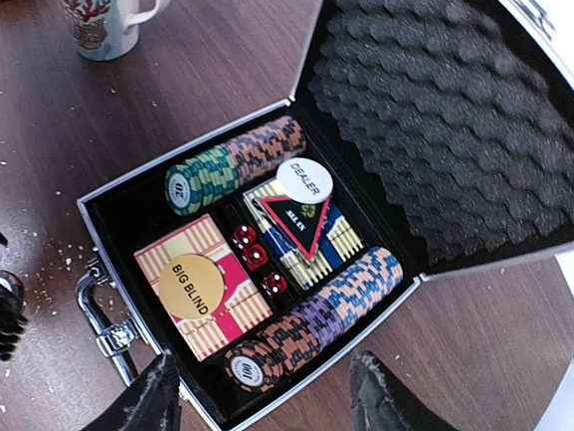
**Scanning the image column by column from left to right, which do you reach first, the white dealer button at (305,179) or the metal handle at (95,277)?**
the metal handle

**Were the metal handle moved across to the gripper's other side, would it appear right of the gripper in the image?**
yes

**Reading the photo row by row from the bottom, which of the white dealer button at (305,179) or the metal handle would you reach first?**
the metal handle

